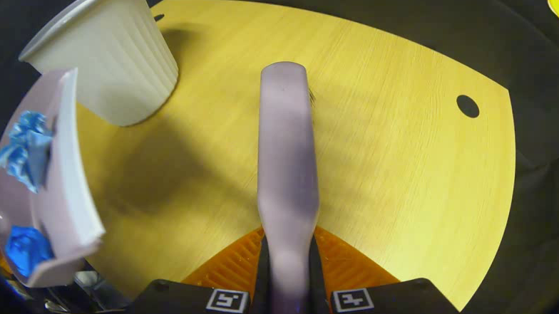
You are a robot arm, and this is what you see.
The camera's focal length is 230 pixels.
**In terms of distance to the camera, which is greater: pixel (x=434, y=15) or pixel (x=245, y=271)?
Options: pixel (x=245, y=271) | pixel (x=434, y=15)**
pixel (x=434, y=15)

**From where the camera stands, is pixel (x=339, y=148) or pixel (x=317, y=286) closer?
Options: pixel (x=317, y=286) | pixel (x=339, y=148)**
pixel (x=317, y=286)

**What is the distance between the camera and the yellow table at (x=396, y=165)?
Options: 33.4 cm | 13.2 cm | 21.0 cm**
21.0 cm

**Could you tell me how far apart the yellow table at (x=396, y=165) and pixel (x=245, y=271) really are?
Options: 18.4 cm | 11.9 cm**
18.4 cm

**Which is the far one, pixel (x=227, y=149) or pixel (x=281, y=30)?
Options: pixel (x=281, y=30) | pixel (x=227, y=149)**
pixel (x=281, y=30)

